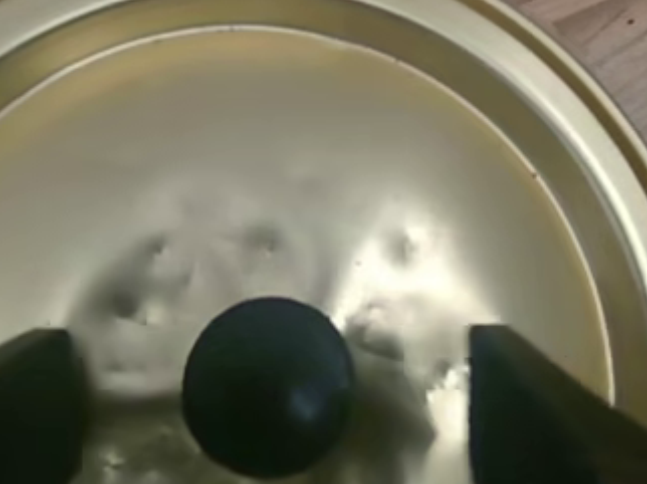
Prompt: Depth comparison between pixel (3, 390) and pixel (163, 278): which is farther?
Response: pixel (163, 278)

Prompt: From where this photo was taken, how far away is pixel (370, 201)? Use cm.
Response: 14.3

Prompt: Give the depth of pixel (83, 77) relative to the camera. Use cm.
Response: 14.2

